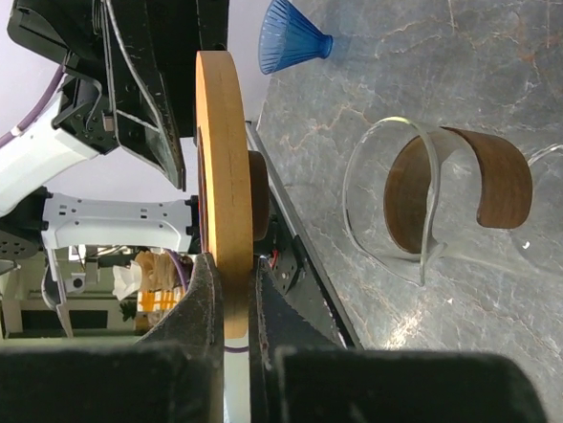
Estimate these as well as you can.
From this vantage point, how far off is pixel column 427, row 78 in cm? Digits only. 37.9
Which one is more in the foreground, pixel column 513, row 58 or pixel column 359, row 318? pixel column 513, row 58
Tell me how far into the scene pixel column 364, row 408 sits, measured from the camera. Measure in cm. Digits only. 3.1
Tell me how far it is between pixel column 427, row 78 and pixel column 364, row 408. Measure in cm. Digits only. 39.2
Distance from camera: which is greater, pixel column 413, row 309 or pixel column 555, row 96? pixel column 413, row 309
What's the range from the camera to pixel column 232, row 170 in cm? Digits only. 12.1
